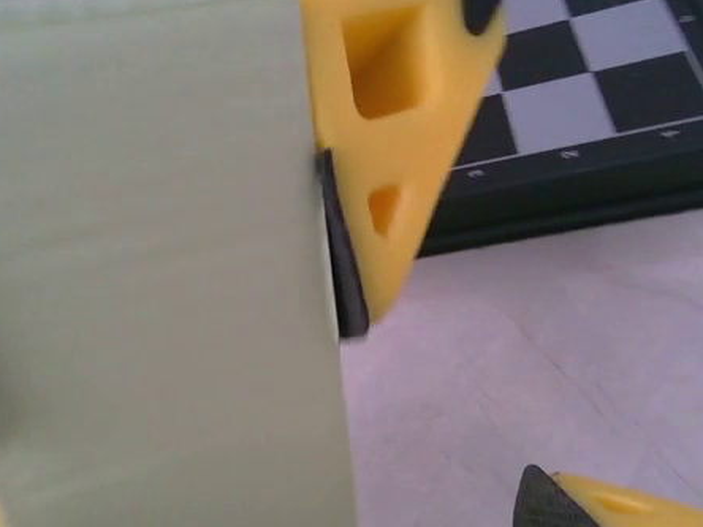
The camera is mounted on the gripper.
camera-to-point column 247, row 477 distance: 0.071 m
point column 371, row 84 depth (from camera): 0.075 m
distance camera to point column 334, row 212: 0.065 m
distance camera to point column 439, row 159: 0.070 m
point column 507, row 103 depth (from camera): 0.302 m
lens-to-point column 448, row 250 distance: 0.314 m
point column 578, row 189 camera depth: 0.284 m
